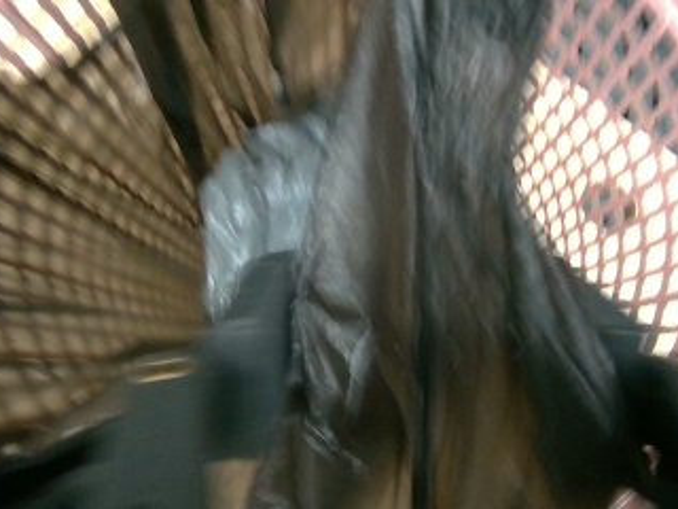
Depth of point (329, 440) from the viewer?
79 millimeters
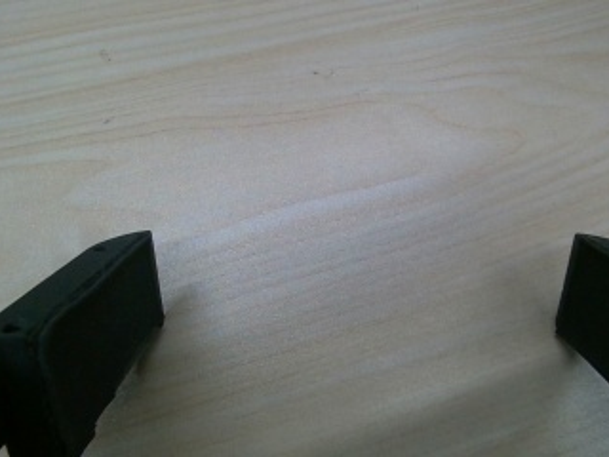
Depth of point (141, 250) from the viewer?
88 millimeters
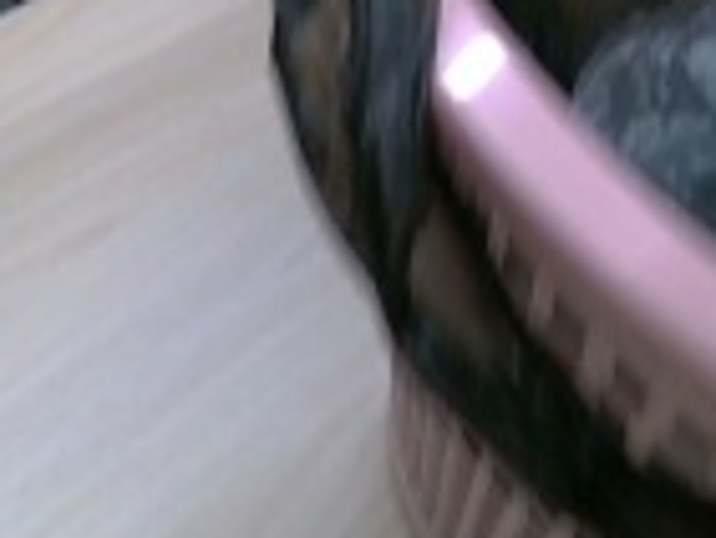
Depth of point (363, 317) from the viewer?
406 millimeters
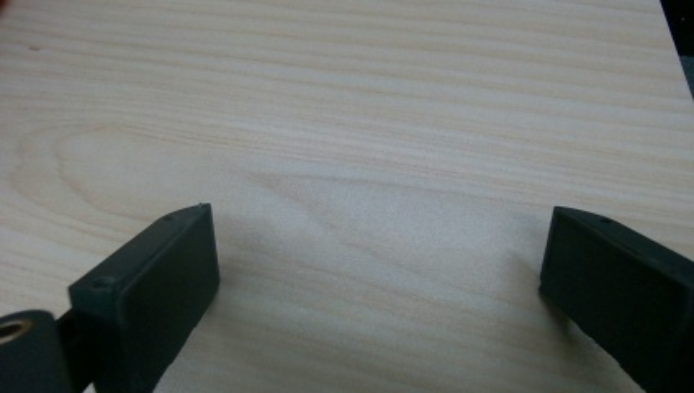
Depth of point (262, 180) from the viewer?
115 millimeters
